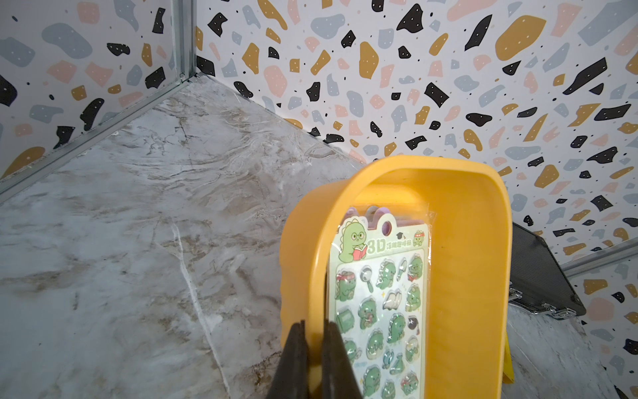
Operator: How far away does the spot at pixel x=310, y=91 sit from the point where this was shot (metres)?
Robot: I'd estimate 0.507 m.
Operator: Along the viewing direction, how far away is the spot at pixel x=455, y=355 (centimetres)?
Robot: 17.7 cm, roughly.
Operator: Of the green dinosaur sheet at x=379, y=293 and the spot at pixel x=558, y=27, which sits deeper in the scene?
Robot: It would be the spot at pixel x=558, y=27.
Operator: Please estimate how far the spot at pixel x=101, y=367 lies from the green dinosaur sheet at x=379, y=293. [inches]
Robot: They're about 10.1 in apart.
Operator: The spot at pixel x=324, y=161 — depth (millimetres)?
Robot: Somewhere near 505 mm.
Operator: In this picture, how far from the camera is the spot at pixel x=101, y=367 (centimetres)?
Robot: Estimated at 20.3 cm.
